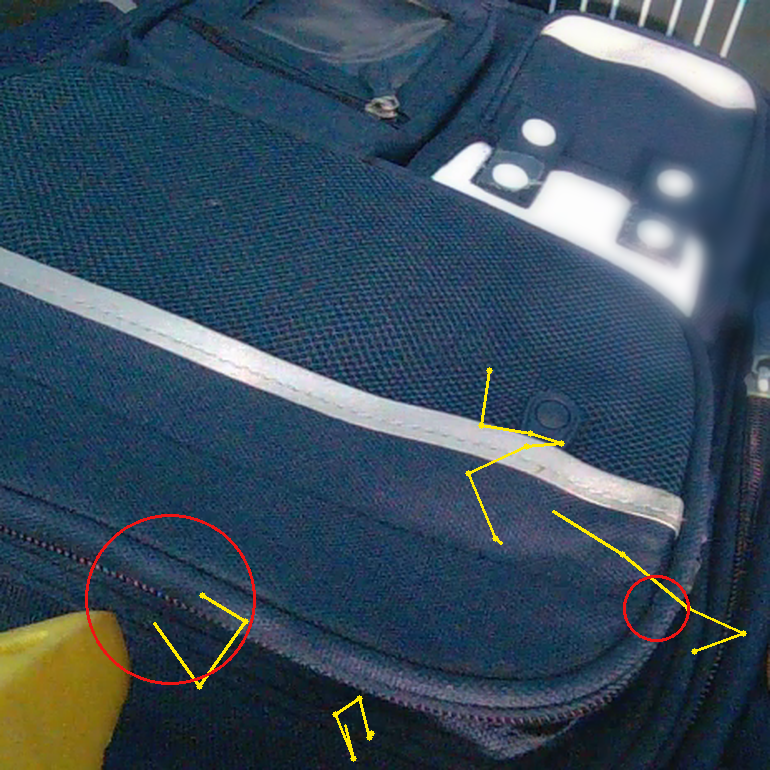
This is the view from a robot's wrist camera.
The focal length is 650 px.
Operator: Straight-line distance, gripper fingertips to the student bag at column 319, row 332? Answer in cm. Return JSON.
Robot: {"value_cm": 9.1}
